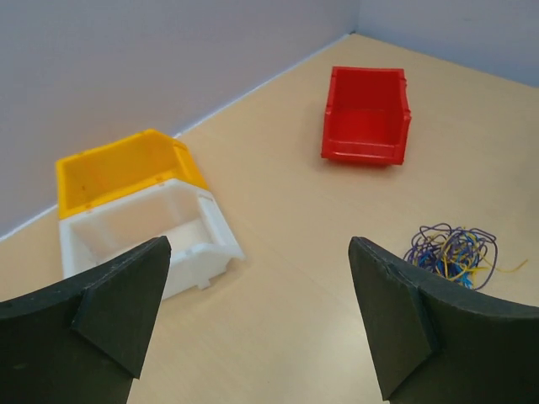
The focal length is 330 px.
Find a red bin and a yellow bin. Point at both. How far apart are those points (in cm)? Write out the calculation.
Red bin: at (367, 111), depth ≈ 60.1 cm
Yellow bin: at (94, 177), depth ≈ 48.8 cm
Offset across the image ≈ 45.8 cm
Depth offset = 60.1 - 48.8 = 11.3 cm
Straight-line distance = √(offset across the image² + depth offset²) = √(45.8² + 11.3²) = 47.2 cm
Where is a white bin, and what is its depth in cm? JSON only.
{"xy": [174, 209], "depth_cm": 44.0}
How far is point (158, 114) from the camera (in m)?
0.562
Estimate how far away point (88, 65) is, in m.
0.444
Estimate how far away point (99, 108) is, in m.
0.484
